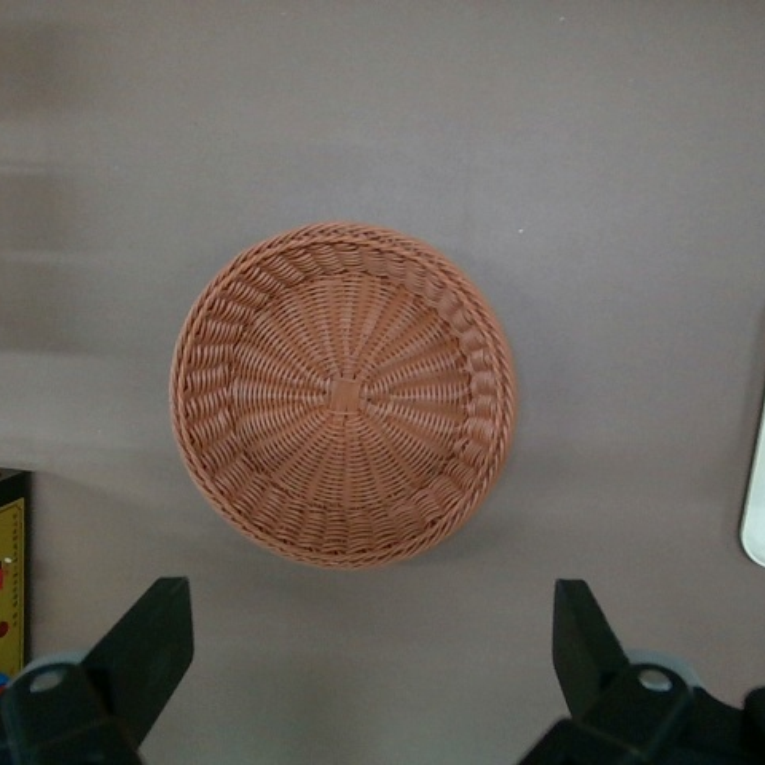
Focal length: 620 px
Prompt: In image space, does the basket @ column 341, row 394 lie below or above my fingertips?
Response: above

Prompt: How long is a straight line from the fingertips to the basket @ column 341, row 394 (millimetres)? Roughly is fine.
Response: 406 millimeters

